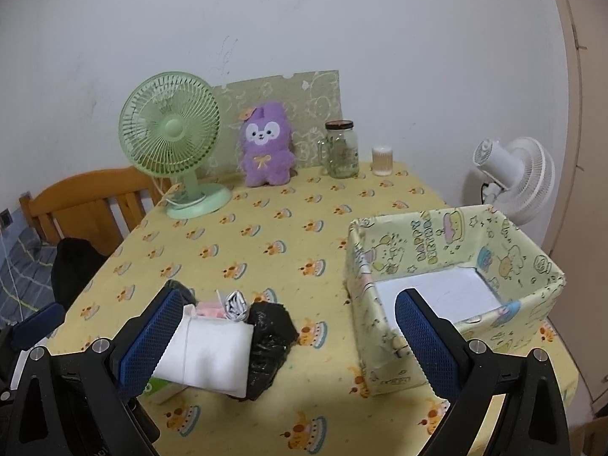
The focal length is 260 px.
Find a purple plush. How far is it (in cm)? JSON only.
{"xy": [265, 131], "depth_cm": 63.7}
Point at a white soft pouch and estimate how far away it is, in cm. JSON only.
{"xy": [206, 353], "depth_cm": 19.6}
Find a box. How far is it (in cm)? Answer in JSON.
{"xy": [409, 244], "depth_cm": 27.4}
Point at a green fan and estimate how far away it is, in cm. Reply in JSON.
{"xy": [169, 122], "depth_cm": 42.8}
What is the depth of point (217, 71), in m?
0.632
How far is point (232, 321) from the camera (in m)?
0.221
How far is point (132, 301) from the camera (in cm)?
33.5
